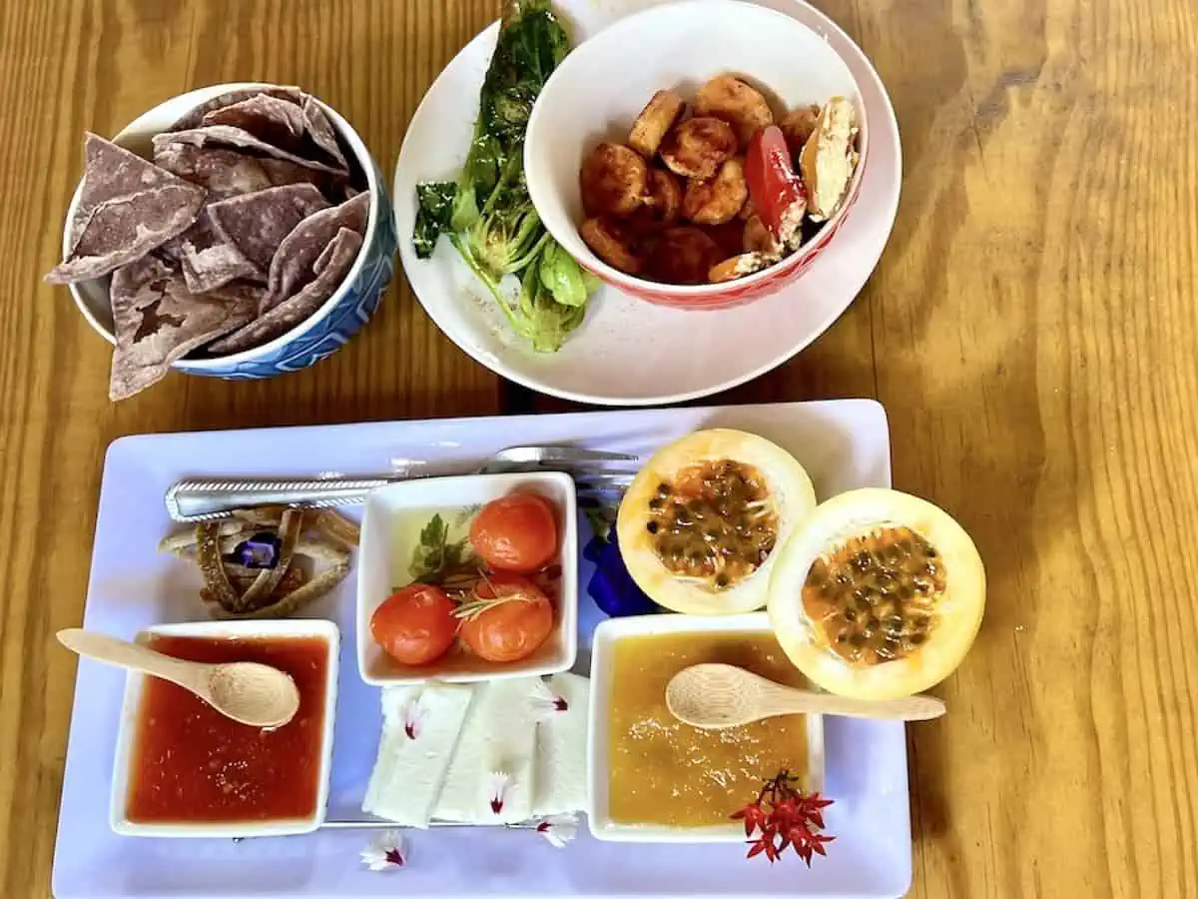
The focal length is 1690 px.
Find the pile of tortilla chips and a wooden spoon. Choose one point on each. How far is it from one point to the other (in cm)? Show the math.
Pile of tortilla chips: pixel (216, 229), depth ≈ 64.0 cm
Wooden spoon: pixel (772, 700), depth ≈ 62.2 cm
Offset in the image plane ≈ 27.2 cm
Depth offset = 64.0 − 62.2 = 1.8 cm
Straight-line distance = √(offset in the image plane² + depth offset²) = √(27.2² + 1.8²) = 27.3 cm
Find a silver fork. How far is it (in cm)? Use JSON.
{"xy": [334, 492], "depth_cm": 68.4}
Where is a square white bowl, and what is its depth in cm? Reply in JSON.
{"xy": [601, 725], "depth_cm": 63.7}
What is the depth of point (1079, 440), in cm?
65.8
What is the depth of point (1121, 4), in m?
0.698
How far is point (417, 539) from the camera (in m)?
0.684
